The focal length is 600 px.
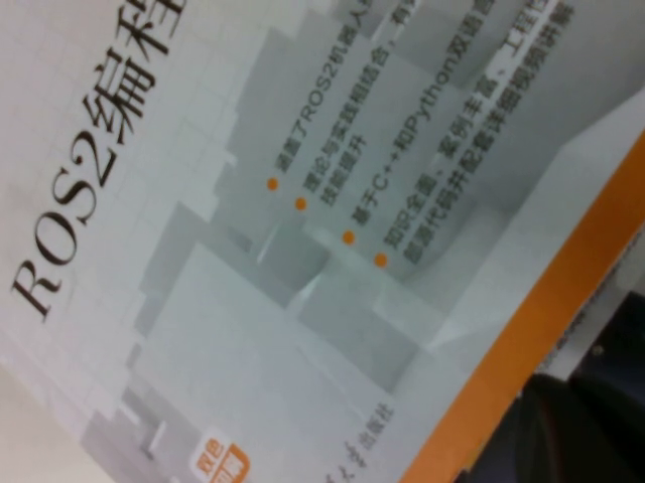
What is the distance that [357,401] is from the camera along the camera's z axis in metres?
0.146

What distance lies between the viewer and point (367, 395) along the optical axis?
0.145 meters

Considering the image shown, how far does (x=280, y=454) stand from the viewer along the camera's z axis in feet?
0.513

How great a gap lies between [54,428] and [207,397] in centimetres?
12.1

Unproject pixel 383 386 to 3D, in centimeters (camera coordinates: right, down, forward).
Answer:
(1.6, 3.1, 14.3)

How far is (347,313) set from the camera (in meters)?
0.146

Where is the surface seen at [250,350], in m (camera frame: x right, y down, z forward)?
(-0.017, 0.024, 0.158)

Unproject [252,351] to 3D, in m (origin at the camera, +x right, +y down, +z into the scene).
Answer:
(-0.017, 0.025, 0.158)

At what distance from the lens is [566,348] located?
0.483 feet

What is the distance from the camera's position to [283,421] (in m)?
0.155

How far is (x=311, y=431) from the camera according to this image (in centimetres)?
15.2

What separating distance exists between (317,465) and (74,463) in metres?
0.141

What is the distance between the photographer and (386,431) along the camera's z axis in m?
0.144

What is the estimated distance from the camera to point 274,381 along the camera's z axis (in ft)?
0.511

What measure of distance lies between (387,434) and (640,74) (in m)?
0.094
